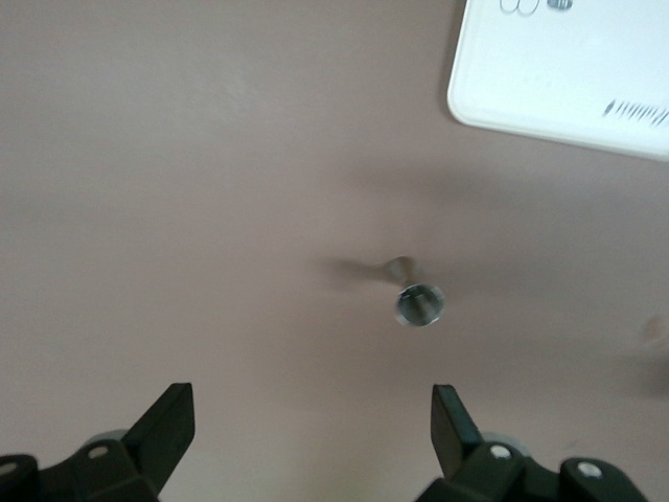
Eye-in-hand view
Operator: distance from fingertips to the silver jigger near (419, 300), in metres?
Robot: Estimated at 0.273 m.
